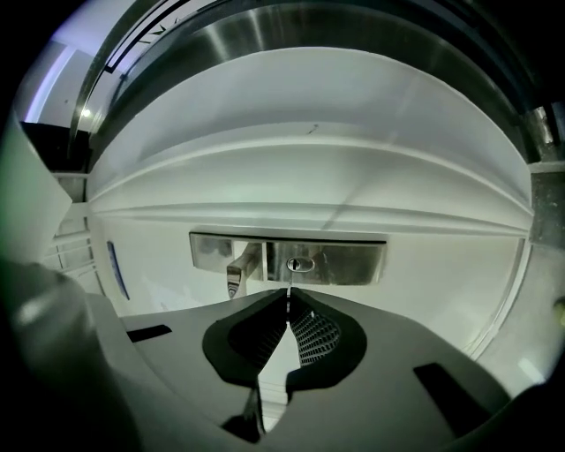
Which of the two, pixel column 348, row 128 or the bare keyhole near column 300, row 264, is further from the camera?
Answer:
The bare keyhole near column 300, row 264.
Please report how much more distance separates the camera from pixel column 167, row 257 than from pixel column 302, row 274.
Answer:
60 millimeters.
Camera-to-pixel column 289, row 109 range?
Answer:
129 millimeters.
